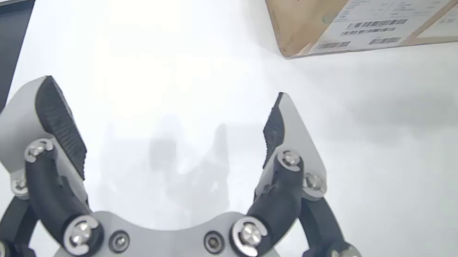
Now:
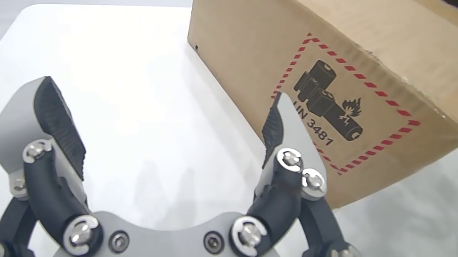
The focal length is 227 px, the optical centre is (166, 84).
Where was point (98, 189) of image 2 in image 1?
[168, 65]
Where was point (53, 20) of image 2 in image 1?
out of view
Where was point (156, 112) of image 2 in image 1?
out of view
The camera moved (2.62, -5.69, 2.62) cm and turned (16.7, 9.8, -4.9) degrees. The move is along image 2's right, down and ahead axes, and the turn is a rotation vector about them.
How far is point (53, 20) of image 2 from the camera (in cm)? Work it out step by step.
In image 1: out of view, so can't triangulate
Estimated depth ~ 41.8 cm
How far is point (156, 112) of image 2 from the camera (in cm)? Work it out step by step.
In image 1: out of view, so can't triangulate
Estimated depth ~ 29.9 cm
